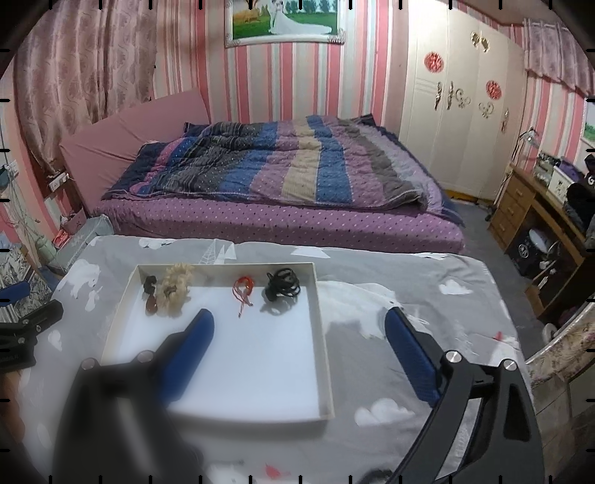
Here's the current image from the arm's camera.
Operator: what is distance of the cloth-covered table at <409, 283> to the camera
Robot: Maybe 37.5cm.
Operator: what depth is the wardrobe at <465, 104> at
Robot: Depth: 148.4cm.
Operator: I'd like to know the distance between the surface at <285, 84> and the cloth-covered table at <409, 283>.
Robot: About 263.4cm apart.
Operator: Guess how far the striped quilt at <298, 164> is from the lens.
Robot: Maybe 125.1cm.
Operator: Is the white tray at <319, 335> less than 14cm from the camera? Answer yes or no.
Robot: no
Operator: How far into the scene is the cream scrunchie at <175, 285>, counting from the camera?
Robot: Close to 33.9cm.
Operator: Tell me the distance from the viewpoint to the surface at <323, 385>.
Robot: Depth: 24.7cm.
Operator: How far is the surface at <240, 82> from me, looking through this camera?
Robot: 215.8cm, roughly.
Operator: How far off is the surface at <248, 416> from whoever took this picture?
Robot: The surface at <248, 416> sits about 22.0cm away.
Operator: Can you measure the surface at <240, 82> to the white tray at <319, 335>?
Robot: That's roughly 286.1cm.
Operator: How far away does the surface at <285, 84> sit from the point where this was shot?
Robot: Approximately 216.2cm.
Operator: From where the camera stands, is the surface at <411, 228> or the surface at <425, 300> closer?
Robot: It looks like the surface at <425, 300> is nearer.
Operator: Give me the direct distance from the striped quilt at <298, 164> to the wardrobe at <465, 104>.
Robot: I get 191.2cm.
